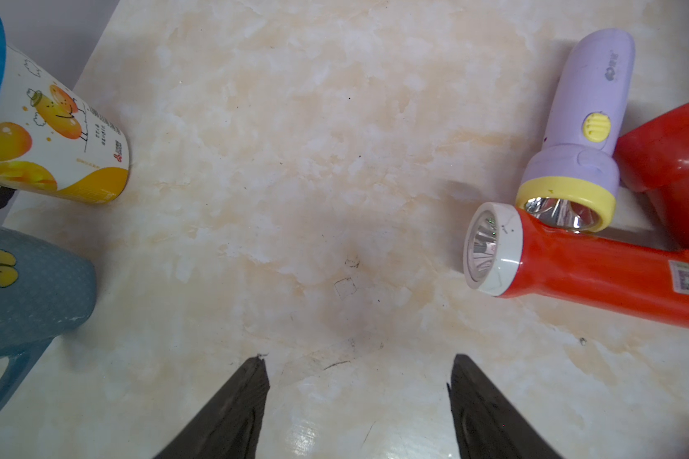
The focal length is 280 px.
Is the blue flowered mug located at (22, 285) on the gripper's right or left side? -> Left.
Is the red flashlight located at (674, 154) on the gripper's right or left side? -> Right.
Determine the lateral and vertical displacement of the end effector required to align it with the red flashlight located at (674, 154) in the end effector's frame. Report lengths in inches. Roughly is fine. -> Right by 7 in; up by 2 in.
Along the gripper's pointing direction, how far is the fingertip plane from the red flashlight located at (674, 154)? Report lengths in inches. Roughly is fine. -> 3 in.
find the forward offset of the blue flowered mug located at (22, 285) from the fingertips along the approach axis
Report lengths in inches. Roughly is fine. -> 2 in.
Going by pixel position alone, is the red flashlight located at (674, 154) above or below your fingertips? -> Above.
